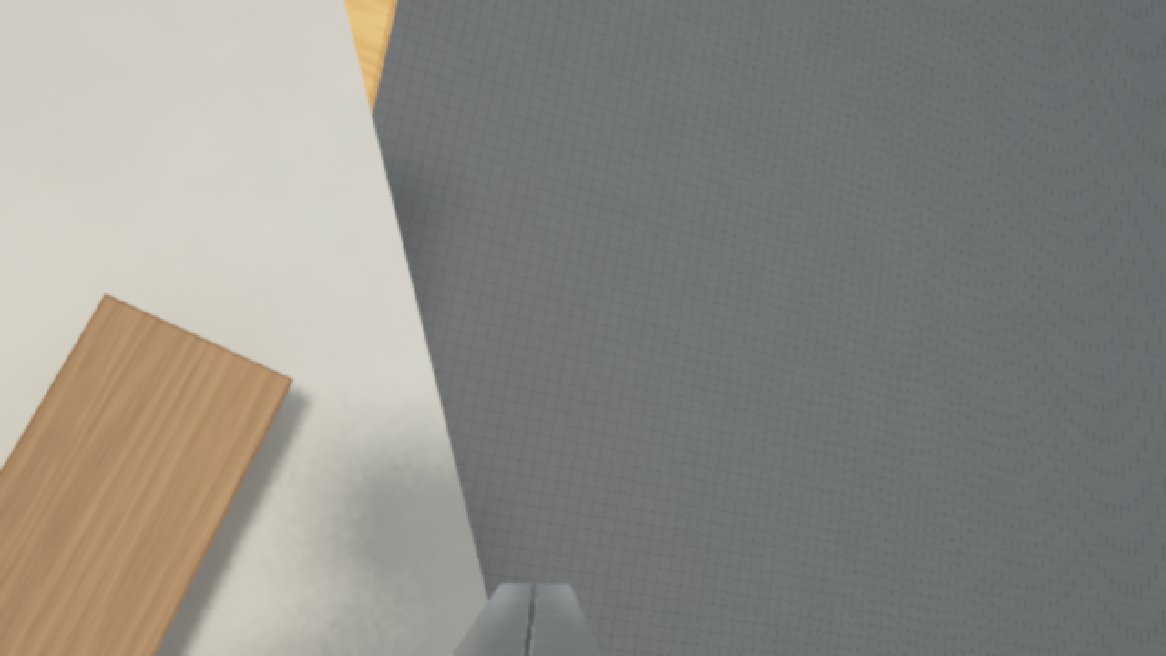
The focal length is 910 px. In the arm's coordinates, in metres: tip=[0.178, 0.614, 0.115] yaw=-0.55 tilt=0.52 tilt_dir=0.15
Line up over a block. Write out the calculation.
Block: pixel (124, 483)
Spot straight below the gripper: (386, 544)
Error right in the image ≈ -0.066 m
Error up in the image ≈ 0.017 m
Image right, in the arm's axes = (cos(yaw), sin(yaw)) = (cos(-0.55), sin(-0.55)) = (0.853, -0.523)
Image up, in the arm's axes = (-sin(yaw), cos(yaw)) = (0.523, 0.853)
Move = error right × image right + error up × image up = -0.066 × (0.853, -0.523) + 0.017 × (0.523, 0.853) = (-0.047, 0.049) m
Target = tip + move = (0.178, 0.614) + (-0.047, 0.049) = (0.131, 0.663) m
Length of the move = √((-0.047)² + 0.049²) = 0.068 m
Lined up to begin with (within 0.02 m)? 0.068 ≥ 0.02, so no
